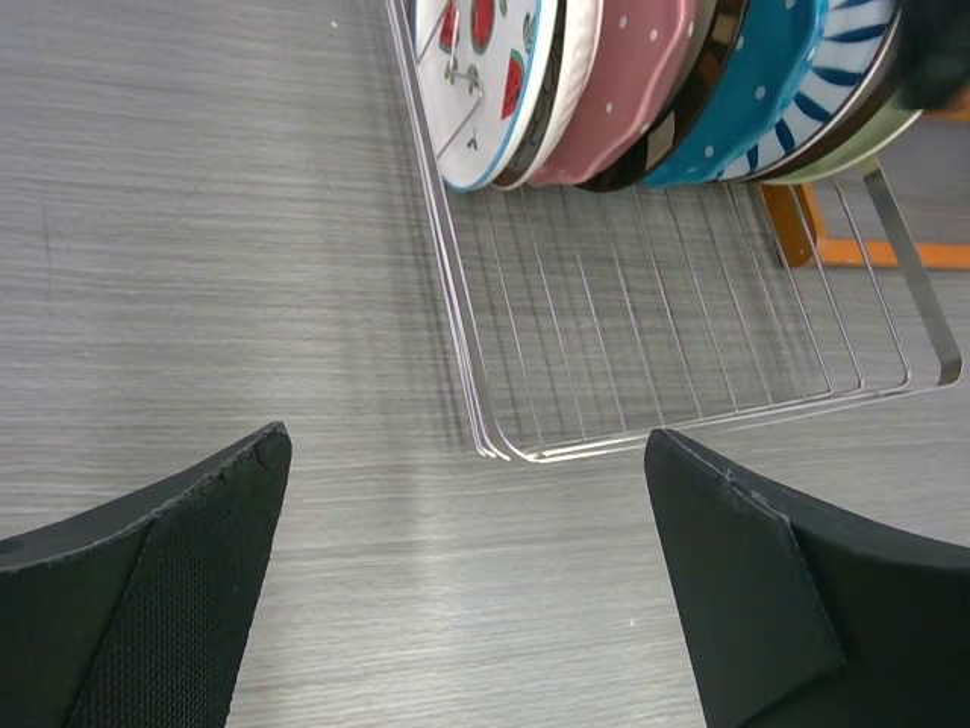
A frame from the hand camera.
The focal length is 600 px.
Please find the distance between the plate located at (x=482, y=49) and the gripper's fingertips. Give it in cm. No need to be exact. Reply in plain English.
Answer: Measured at the fingertips, my distance to the plate located at (x=482, y=49) is 29 centimetres.
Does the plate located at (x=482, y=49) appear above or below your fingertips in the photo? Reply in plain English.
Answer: The plate located at (x=482, y=49) appears above the fingertips in the photo.
